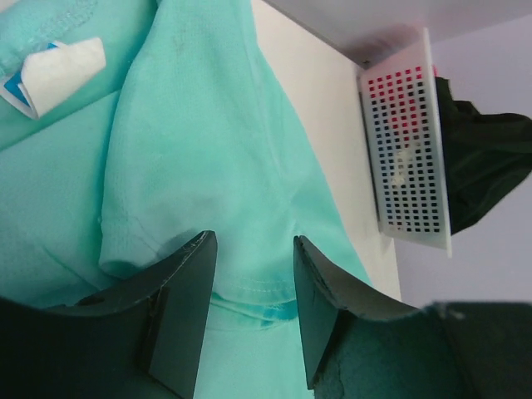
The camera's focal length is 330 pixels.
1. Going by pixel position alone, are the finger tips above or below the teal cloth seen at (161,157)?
below
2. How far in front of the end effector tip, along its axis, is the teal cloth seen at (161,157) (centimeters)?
2.4
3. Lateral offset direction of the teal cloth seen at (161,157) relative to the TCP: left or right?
left
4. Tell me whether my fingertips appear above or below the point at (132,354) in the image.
above
